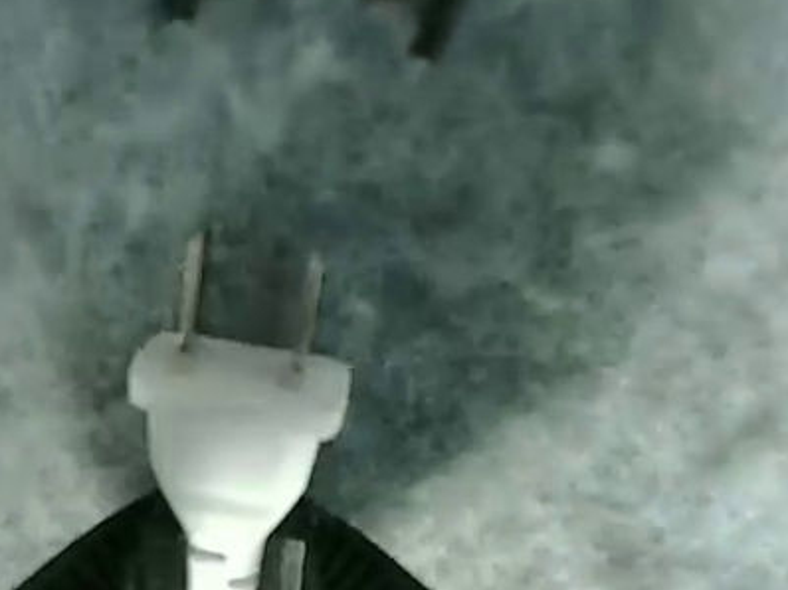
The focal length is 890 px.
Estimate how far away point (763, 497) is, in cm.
11.9
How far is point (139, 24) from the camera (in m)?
0.10
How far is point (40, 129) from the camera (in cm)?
10.0
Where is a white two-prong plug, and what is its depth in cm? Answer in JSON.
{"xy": [232, 416], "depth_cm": 9.4}
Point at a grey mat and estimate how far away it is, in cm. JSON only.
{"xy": [664, 456], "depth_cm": 11.6}
